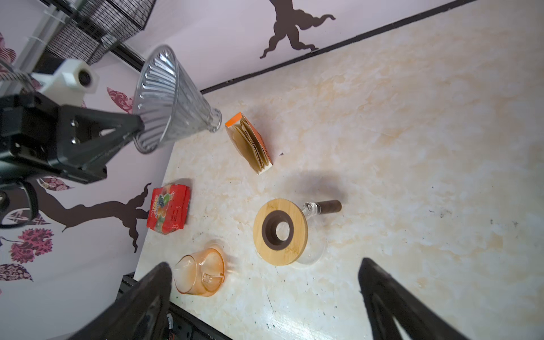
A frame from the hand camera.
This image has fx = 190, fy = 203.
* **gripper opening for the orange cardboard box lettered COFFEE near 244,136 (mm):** 67
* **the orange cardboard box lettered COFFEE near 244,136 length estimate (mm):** 158
